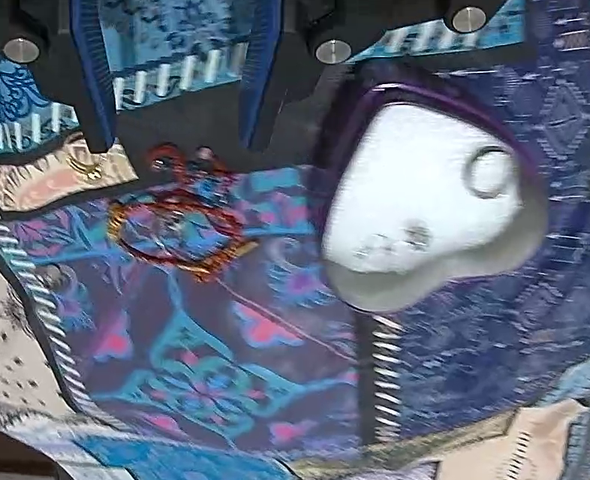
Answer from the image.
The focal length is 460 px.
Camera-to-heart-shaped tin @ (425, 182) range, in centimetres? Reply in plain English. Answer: Looks like 17.0 centimeters.
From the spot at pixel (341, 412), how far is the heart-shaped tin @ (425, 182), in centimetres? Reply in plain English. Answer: Somewhere around 16.3 centimeters.
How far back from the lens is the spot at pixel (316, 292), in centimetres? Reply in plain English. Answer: That's 23.6 centimeters.
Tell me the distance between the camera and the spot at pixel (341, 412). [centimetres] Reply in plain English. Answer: About 27.2 centimeters from the camera.
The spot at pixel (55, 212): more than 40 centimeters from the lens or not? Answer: no
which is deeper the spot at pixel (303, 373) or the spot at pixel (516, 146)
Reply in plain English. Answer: The more distant is the spot at pixel (303, 373).
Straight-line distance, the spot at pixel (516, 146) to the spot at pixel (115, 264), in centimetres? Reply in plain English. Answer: Roughly 20.2 centimeters.
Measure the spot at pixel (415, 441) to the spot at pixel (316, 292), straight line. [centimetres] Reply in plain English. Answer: Around 15.4 centimeters.
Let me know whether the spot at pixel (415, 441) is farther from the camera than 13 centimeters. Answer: yes
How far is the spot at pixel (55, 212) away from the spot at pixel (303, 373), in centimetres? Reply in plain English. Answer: The distance is about 16.1 centimeters.
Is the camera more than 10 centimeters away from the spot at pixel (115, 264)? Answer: yes
